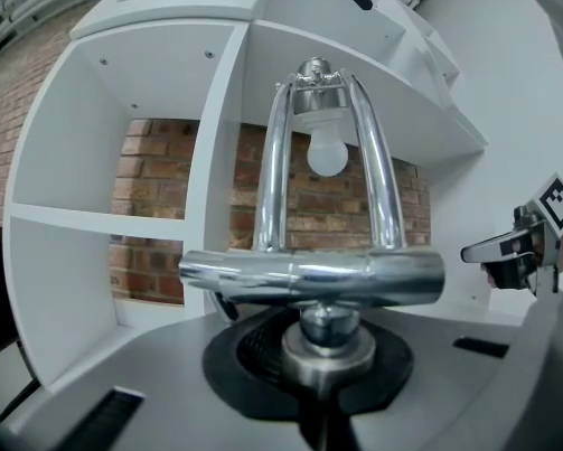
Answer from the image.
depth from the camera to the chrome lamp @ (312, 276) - 5.7 cm
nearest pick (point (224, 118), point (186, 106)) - Point (224, 118)
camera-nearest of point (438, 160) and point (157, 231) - Point (157, 231)
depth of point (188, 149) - 38.4 cm
